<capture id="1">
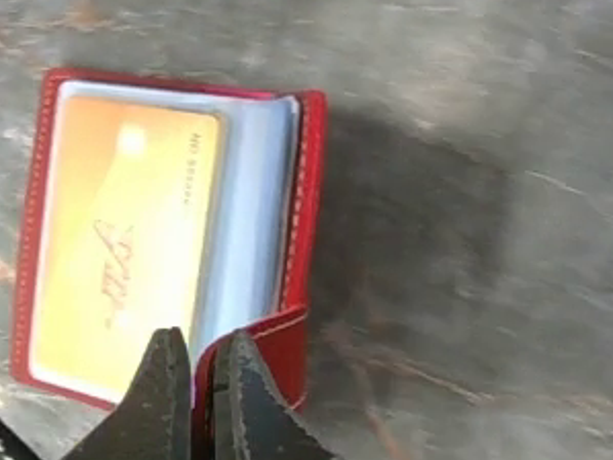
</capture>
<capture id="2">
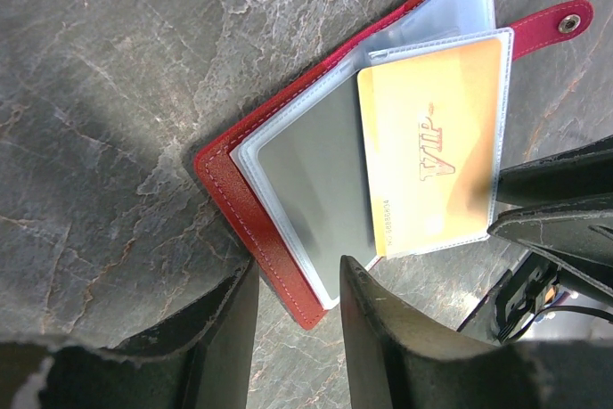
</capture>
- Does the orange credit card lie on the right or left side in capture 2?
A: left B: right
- B: right
